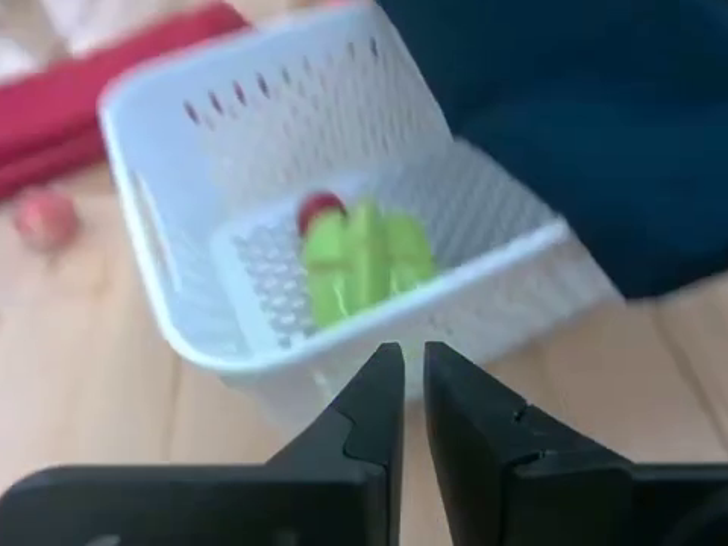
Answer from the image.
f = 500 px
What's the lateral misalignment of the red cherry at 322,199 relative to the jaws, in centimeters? left by 3 centimetres
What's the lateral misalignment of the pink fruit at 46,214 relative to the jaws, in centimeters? left by 18 centimetres
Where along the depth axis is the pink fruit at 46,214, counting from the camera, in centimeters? around 25 centimetres
